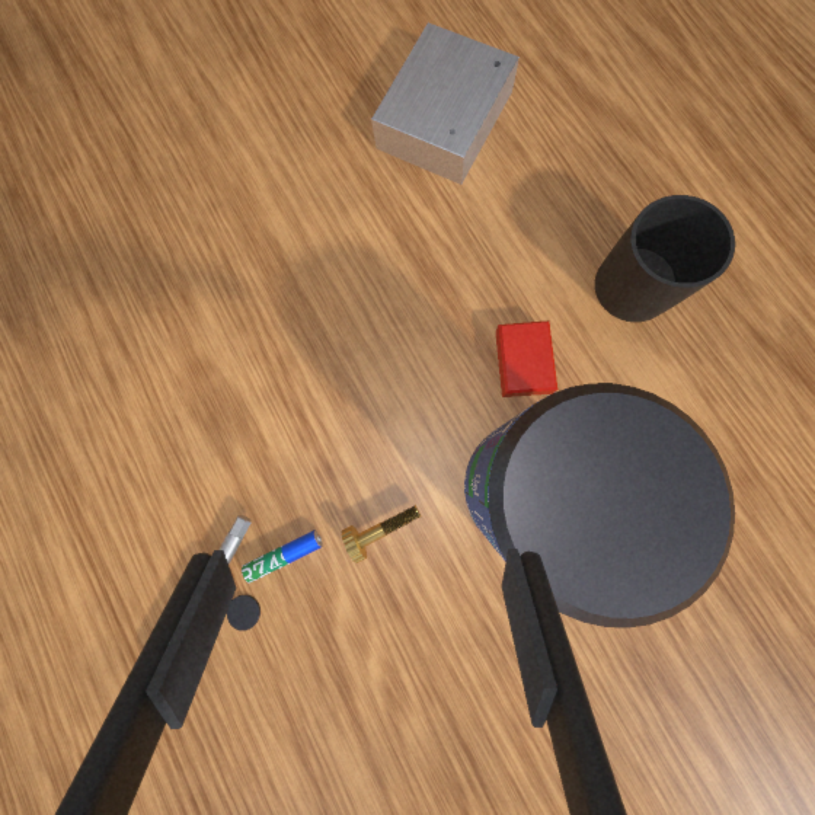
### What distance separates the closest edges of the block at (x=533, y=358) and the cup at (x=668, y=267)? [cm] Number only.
3.6

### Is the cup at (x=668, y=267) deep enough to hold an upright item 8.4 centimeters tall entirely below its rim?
No.

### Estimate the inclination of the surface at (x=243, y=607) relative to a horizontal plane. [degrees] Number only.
0

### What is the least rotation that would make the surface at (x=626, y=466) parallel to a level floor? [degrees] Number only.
0

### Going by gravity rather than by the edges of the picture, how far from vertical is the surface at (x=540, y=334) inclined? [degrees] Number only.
89

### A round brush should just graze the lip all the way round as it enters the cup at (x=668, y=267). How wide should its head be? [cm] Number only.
4.4

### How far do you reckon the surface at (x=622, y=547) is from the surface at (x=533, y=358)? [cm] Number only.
12.6

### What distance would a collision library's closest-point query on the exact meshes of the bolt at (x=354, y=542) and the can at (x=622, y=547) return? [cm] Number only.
2.6

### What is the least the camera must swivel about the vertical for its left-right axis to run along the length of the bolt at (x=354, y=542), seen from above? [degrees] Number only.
27

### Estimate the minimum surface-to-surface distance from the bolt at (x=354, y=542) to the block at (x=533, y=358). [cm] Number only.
7.8

